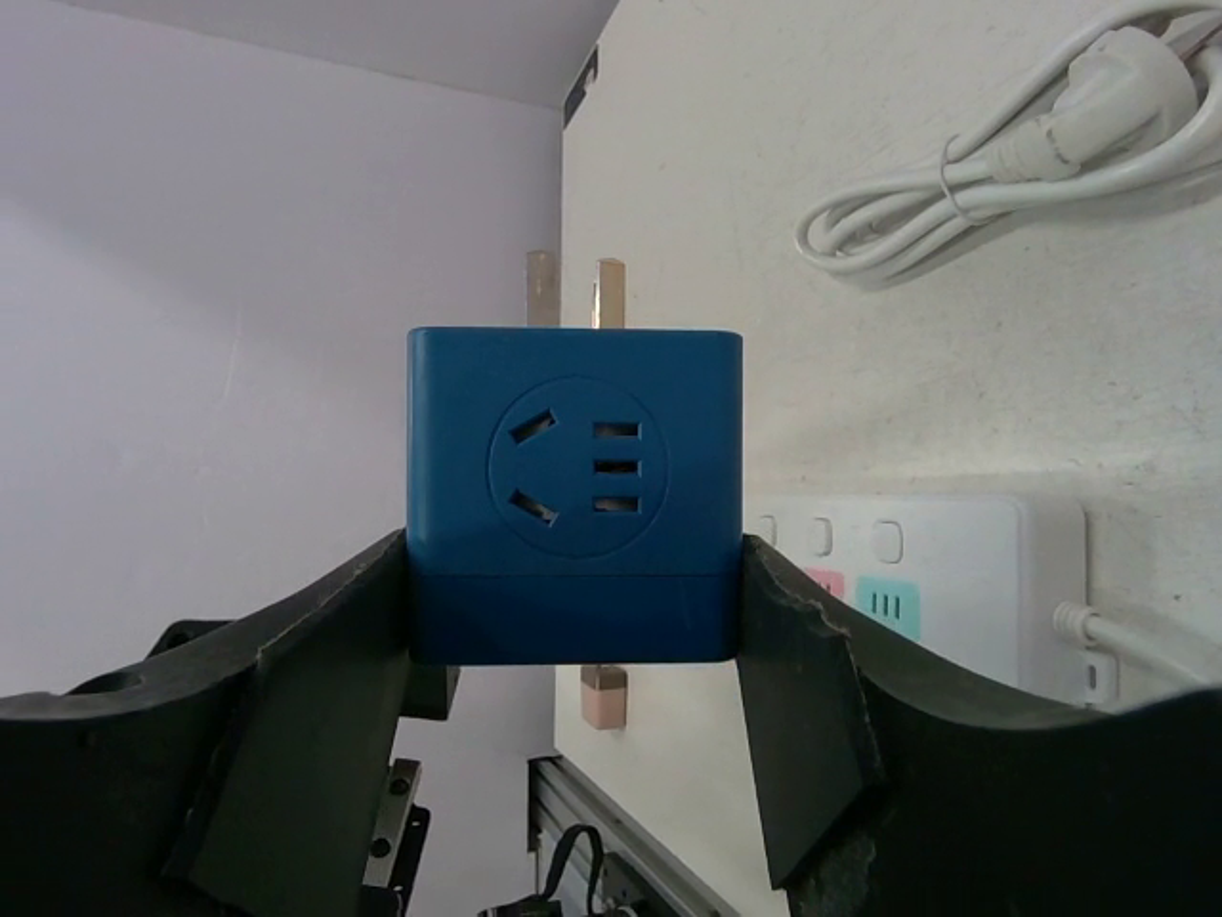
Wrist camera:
**Question:** Suppose a depth-based mist overlay is applied to the picture. Which of the blue plastic cube plug or the white power strip would be hidden less by the mist?
**Answer:** the blue plastic cube plug

**Question:** Moving at the same steady speed straight from the camera, which could the gripper reach first, the white power strip or the blue plastic cube plug?
**Answer:** the blue plastic cube plug

**Question:** From the viewpoint of someone facing the lens, which side is the blue plastic cube plug on when compared to the white power strip, left or right?
**Answer:** right

**Question:** Which side of the white power strip, right or left as the camera sees it, would you poke so that it slides closer to the blue plastic cube plug?
**Answer:** right

